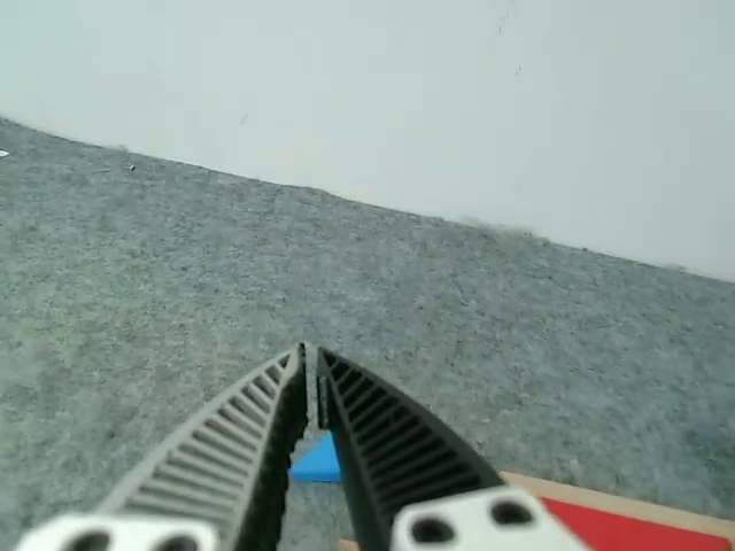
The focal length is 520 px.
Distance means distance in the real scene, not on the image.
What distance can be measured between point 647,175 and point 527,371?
0.205 metres

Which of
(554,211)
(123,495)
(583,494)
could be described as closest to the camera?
(123,495)

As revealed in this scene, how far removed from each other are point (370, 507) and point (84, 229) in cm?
37.1

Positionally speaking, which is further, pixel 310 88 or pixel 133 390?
pixel 310 88

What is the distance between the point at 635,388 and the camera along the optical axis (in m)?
0.293

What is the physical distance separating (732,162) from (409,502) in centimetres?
40.5

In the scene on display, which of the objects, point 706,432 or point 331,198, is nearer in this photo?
point 706,432

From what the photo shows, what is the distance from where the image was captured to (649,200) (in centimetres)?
40.6

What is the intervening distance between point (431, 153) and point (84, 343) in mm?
295

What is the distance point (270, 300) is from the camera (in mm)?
339

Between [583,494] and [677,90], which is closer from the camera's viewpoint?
[583,494]

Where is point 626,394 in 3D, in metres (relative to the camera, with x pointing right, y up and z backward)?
(0.145, -0.063, -0.290)

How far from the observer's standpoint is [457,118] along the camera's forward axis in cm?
41.6

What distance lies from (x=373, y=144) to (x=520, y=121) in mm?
122

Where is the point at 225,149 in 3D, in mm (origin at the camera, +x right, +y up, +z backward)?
(-135, 125, -496)

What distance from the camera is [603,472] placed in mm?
250

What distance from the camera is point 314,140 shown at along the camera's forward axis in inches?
18.24

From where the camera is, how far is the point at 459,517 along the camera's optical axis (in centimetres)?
7.3

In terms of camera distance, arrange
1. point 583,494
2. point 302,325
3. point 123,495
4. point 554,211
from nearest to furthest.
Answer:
point 123,495, point 583,494, point 302,325, point 554,211

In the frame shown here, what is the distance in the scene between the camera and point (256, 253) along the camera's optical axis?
0.377 metres

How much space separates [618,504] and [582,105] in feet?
0.915

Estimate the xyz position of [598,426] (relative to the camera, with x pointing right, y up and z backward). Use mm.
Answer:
(121, -76, -270)

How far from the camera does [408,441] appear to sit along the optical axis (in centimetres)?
9.4
